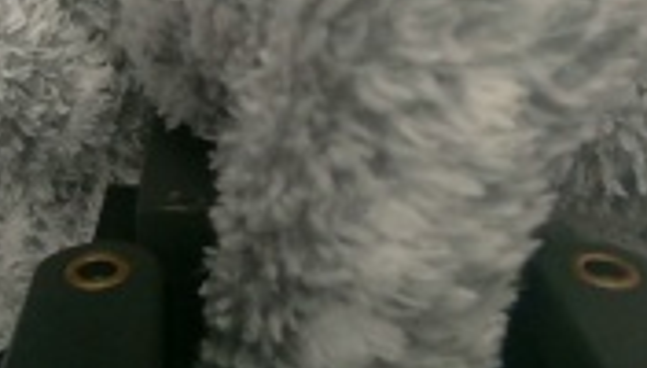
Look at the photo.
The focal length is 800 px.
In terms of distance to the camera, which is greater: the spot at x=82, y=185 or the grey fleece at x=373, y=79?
The spot at x=82, y=185 is more distant.
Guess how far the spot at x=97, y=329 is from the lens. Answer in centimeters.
It's about 6.6 centimetres away.
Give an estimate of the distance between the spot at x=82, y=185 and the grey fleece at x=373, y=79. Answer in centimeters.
Roughly 5.6 centimetres.
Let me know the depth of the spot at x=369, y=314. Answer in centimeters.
It's 6.8 centimetres away.
